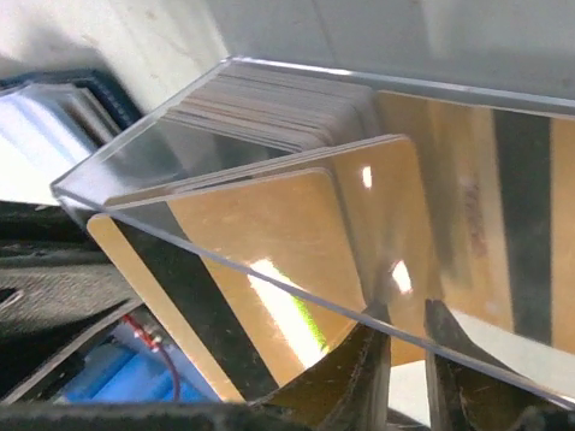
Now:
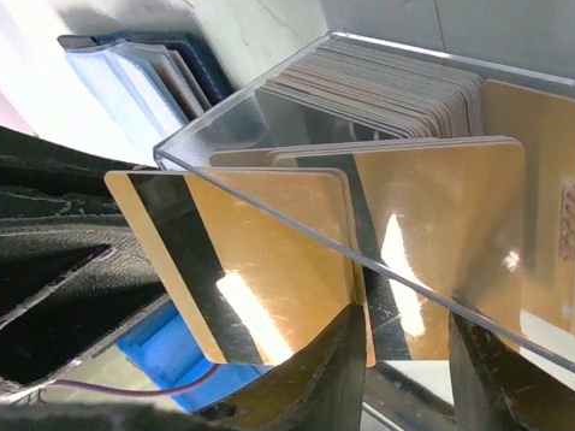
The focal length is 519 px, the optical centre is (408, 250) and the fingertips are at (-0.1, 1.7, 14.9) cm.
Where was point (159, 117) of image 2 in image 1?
[76, 157]
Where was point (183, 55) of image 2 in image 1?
[94, 93]
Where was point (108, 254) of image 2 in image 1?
[15, 298]
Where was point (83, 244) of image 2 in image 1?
out of view
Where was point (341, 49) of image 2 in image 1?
[240, 74]
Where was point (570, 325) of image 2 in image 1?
[497, 320]
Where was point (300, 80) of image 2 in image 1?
[201, 106]
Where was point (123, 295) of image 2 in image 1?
[36, 340]
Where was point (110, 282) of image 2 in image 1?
[20, 327]
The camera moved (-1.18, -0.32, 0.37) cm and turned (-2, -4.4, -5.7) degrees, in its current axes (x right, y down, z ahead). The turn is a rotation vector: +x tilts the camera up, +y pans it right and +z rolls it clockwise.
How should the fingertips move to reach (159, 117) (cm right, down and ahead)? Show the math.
Match in image 1: (76, 157)
Lens distortion: small
Corrected for the turn = (76, 157) rotated by (2, 4.4, 5.7) degrees = (138, 113)
Parallax in x = 138 - 159 = -21 px
Pixels from centre = 138 - 408 = -270 px
Depth = (focal length * move right - pixels from centre * move ahead) / parallax = (519 * (-1.18) - (-270) * 0.37) / (-21) = (-612.42 - (-99.9)) / (-21) = -512.52 / (-21) = 24.4 cm
Right of the camera = (x - centre x) * depth / focal length = (159 - 408) * 24.4 / 519 = -11.7 cm
Down from the camera = (y - centre y) * depth / focal length = (117 - 250) * 24.4 / 519 = -6.3 cm
From the fingertips = (right, down, depth) - fingertips = (-11.7, -6.3, 24.4) - (-0.1, 1.7, 14.9) = (-11.6, -8.0, 9.5) cm
Would the fingertips close on that exact spot? no
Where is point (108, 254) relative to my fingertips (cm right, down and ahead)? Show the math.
Match in image 1: (15, 298)
Lens distortion: small
Corrected for the turn = (15, 298) rotated by (2, 4.4, 5.7) degrees = (73, 243)
Parallax in x = 73 - 108 = -35 px
Pixels from centre = 73 - 408 = -335 px
Depth = (focal length * move right - pixels from centre * move ahead) / parallax = (519 * (-1.18) - (-335) * 0.37) / (-35) = (-612.42 - (-123.95)) / (-35) = -488.47 / (-35) = 14.0 cm
Right of the camera = (x - centre x) * depth / focal length = (108 - 408) * 14.0 / 519 = -8.1 cm
Down from the camera = (y - centre y) * depth / focal length = (254 - 250) * 14.0 / 519 = 0.1 cm
From the fingertips = (right, down, depth) - fingertips = (-8.1, 0.1, 14.0) - (-0.1, 1.7, 14.9) = (-8.0, -1.6, -0.9) cm
Would the fingertips close on that exact spot? no
